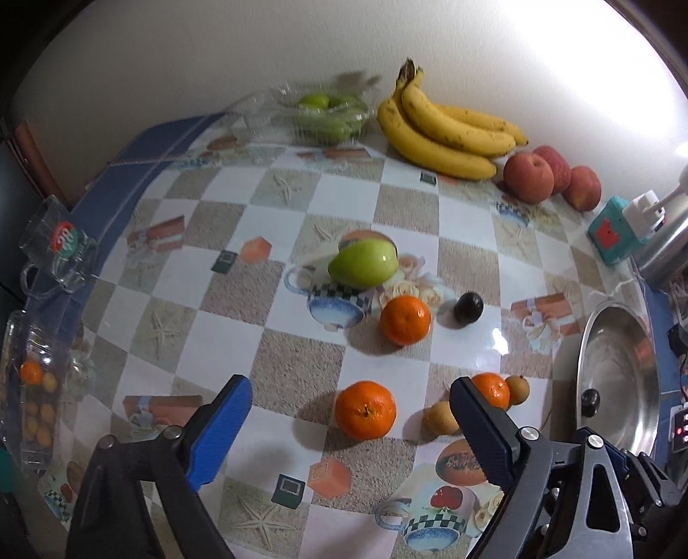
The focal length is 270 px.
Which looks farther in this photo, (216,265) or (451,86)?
(451,86)

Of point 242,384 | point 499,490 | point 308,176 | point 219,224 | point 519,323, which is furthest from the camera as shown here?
point 308,176

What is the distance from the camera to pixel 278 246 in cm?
23.8

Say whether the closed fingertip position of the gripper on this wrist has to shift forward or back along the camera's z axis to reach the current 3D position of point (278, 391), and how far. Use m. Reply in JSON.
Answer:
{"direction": "forward", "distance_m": 0.054}

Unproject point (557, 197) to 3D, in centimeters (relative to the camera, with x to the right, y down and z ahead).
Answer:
(35.1, -17.7, 31.2)

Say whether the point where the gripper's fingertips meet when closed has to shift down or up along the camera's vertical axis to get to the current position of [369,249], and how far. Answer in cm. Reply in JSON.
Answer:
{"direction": "up", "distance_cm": 7.5}

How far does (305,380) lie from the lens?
0.623 feet

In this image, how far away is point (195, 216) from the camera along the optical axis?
0.25 m

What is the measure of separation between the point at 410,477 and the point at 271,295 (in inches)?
7.22

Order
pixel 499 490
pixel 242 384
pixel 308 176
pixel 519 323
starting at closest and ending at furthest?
1. pixel 242 384
2. pixel 499 490
3. pixel 519 323
4. pixel 308 176

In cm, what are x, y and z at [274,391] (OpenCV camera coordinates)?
(-5.5, 6.6, 18.5)

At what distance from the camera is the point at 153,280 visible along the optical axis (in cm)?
22.0

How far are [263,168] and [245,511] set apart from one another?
0.35 metres

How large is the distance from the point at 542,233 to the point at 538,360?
0.17 metres

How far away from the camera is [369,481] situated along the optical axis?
0.16 m

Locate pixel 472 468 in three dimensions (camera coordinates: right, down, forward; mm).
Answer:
(98, 131, 161)

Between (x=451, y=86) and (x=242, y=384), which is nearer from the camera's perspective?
(x=242, y=384)

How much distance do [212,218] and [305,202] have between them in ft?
0.34

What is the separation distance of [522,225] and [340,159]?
242mm

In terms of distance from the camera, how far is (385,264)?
200mm

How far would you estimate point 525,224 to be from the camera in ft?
0.88

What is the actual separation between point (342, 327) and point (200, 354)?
12.2 cm

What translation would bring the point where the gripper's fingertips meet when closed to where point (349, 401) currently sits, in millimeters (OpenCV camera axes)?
(1, 26, 25)

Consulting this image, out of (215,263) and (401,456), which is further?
(215,263)

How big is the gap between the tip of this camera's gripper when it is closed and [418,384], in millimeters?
86

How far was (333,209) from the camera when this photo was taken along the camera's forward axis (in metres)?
0.26

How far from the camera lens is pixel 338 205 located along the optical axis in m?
0.26
